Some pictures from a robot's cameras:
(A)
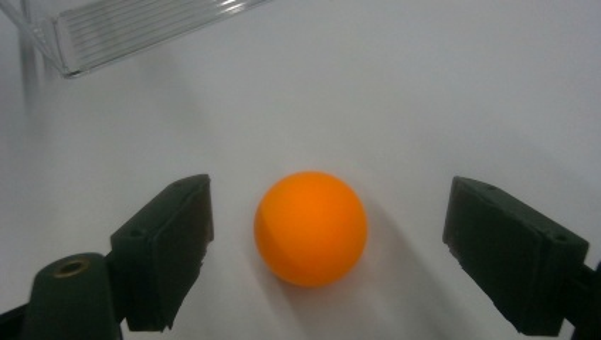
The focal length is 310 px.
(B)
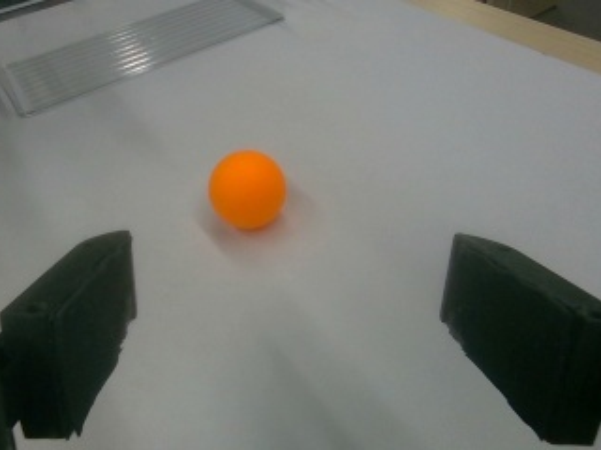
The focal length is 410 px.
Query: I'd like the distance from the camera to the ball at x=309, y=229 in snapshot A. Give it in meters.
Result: 0.096 m.
